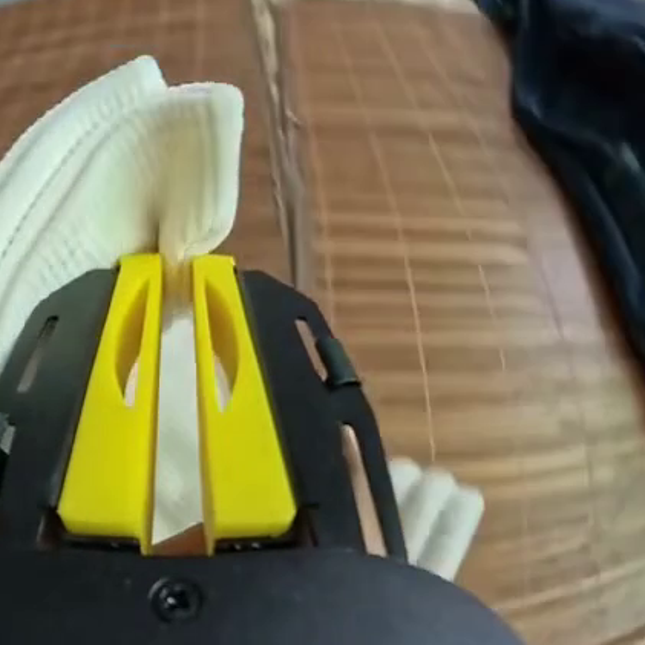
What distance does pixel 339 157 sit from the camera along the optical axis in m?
0.374

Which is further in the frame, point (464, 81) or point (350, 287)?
point (464, 81)

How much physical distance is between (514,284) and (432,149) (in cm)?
15.4

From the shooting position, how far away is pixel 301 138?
38.0 centimetres

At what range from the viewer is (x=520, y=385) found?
291 mm

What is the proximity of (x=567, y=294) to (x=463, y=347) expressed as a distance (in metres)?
0.117

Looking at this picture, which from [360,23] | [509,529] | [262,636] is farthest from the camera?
[360,23]

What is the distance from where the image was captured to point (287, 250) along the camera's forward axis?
12.61 inches

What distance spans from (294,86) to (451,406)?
13.85 inches

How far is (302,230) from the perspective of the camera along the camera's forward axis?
0.331 meters

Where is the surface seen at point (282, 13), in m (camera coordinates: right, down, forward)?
(-0.029, -0.419, 0.494)

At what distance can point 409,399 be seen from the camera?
27.4 cm

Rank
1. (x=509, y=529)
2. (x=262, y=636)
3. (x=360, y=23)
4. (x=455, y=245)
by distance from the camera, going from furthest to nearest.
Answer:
(x=360, y=23), (x=455, y=245), (x=509, y=529), (x=262, y=636)

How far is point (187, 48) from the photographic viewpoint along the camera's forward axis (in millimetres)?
442

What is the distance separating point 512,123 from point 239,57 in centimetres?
32.3

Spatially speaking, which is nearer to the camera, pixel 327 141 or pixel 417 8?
pixel 327 141

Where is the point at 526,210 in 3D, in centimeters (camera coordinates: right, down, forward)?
(19.1, -9.4, 37.4)

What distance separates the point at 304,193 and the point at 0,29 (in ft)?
1.921

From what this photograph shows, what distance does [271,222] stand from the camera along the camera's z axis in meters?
0.331

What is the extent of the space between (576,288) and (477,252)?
0.312ft

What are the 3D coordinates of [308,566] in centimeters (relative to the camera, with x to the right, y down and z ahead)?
(0.0, 3.3, 5.4)

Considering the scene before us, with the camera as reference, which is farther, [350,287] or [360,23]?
[360,23]

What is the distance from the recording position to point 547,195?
1.272 feet
